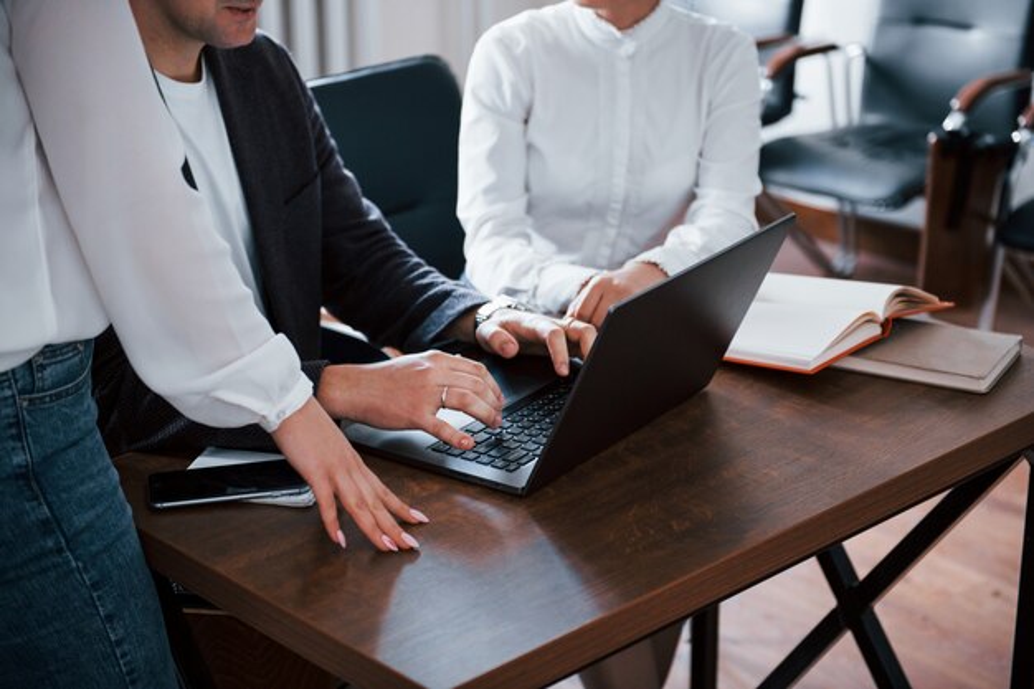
| estimated depth of the black smartphone @ (223, 484) | 6.3 ft |
| sensor-to-open notebook @ (820, 319) distance | 7.4 ft |
| measured distance the laptop @ (605, 384) to the beige notebook cover @ (939, 356) | 1.5 ft |
| camera-to-laptop keyboard @ (512, 433) distance | 6.7 ft |
| the laptop @ (605, 384) z distance from camera | 6.2 ft |
| lens-to-point at (313, 174) distance | 7.9 ft |
